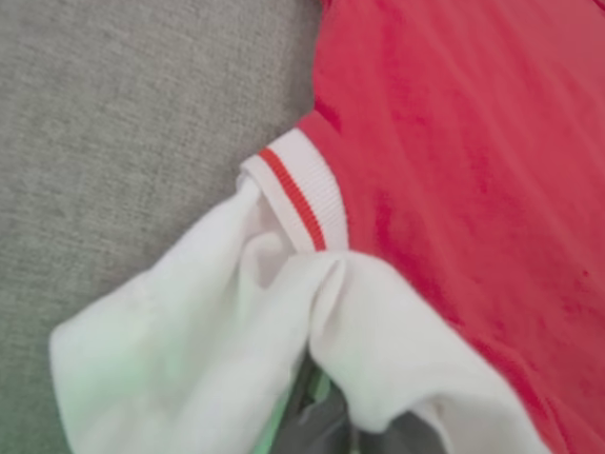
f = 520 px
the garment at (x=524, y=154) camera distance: 20 centimetres
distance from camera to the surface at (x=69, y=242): 11 centimetres
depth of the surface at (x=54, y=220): 11 centimetres
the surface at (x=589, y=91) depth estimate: 26 centimetres
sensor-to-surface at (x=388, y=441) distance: 7 centimetres
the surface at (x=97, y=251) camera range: 12 centimetres
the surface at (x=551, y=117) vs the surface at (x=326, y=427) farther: the surface at (x=551, y=117)
